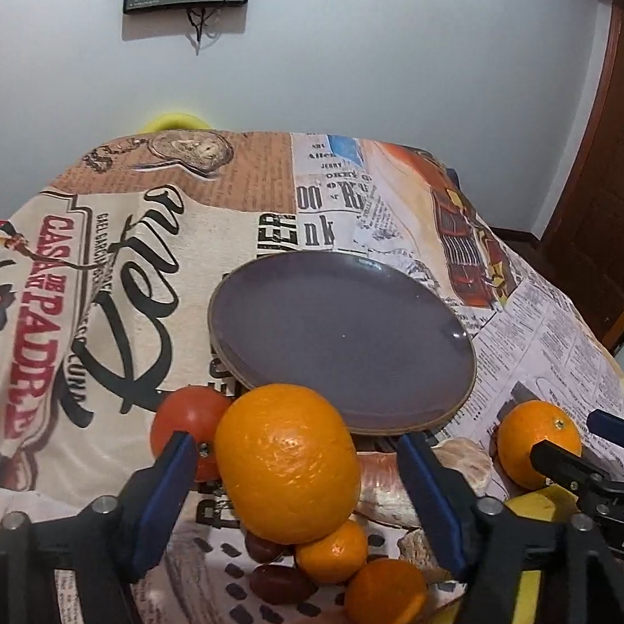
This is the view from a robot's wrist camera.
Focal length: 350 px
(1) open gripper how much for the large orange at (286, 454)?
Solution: 51 millimeters
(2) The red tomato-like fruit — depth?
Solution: 153 millimeters
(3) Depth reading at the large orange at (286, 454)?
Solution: 112 millimeters
